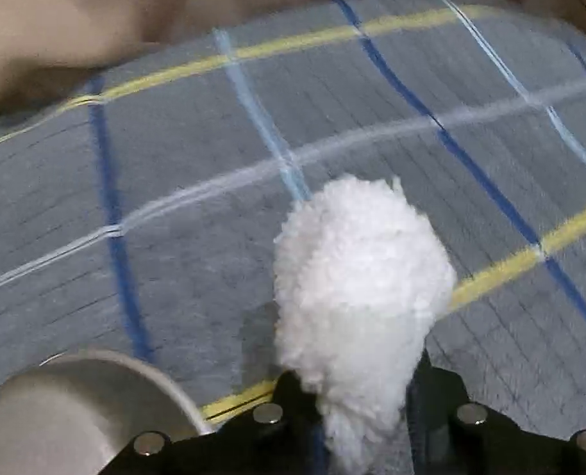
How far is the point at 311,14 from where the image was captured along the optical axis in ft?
0.894

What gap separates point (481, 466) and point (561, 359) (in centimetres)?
12.2

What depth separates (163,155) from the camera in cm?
21.1

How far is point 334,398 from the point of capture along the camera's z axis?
0.089 m

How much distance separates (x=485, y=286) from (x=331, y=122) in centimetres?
12.6

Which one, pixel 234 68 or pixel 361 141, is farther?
pixel 234 68

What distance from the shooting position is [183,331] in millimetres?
162

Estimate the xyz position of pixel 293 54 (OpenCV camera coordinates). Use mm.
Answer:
(-4, -127, 253)

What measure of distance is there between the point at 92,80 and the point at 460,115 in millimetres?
257

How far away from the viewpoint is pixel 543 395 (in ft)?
0.445

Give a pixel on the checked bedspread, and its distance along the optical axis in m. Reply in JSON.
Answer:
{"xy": [503, 149], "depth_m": 0.215}

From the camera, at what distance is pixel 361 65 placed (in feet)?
0.822

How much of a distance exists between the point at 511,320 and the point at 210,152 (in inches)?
6.96

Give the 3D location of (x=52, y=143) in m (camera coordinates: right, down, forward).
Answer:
(-0.159, -0.058, 0.215)

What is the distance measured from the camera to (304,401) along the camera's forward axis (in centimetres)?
8.9

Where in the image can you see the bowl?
[74, 418]

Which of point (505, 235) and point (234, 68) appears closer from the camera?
point (505, 235)

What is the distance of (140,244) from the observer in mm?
184

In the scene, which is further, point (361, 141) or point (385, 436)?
point (361, 141)
